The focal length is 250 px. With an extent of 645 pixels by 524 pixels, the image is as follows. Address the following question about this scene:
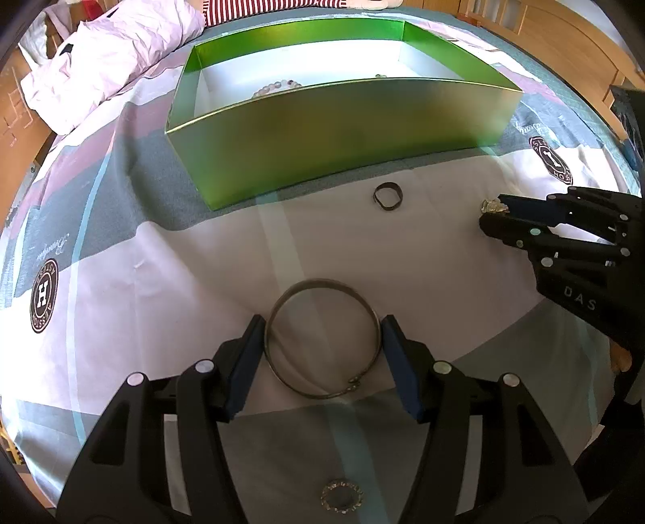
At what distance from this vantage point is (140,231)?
141 millimetres

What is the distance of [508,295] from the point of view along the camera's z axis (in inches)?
5.08

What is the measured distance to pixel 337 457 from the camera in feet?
0.31

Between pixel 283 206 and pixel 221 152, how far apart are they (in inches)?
2.16

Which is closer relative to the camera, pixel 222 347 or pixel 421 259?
pixel 222 347

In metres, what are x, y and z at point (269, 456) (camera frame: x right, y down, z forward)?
(-0.027, 0.102, 0.095)

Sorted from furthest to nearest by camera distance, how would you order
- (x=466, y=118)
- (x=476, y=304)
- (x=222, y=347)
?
1. (x=466, y=118)
2. (x=476, y=304)
3. (x=222, y=347)

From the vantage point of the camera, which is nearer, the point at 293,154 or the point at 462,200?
the point at 293,154

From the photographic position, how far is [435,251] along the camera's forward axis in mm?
143

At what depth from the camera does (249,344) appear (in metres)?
0.10

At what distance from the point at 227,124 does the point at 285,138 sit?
35 mm

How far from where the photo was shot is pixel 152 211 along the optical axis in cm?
15.7

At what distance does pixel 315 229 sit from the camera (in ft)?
0.49

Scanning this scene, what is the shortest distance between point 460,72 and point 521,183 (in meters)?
0.14

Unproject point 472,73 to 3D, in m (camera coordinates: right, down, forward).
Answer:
(0.158, -0.193, 0.170)

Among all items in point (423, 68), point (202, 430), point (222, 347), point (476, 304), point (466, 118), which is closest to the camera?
point (202, 430)

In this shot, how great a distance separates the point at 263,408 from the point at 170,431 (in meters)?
0.06

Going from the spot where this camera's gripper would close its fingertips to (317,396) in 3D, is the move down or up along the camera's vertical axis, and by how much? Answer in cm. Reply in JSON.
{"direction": "down", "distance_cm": 3.5}

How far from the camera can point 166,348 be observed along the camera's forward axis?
118 mm

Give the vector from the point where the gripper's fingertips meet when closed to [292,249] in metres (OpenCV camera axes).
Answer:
(-0.018, -0.039, 0.015)

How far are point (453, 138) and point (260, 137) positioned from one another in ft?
0.51

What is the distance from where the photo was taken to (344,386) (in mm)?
112

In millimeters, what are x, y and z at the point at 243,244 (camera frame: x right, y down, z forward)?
(-49, -8, 147)

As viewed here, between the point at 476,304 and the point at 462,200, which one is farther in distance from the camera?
the point at 462,200

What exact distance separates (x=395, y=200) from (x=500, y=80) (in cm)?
17.8

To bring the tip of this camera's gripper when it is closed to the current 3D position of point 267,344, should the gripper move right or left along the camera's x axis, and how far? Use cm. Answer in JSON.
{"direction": "left", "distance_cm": 2.8}

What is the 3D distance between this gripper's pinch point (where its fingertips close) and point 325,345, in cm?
1.4
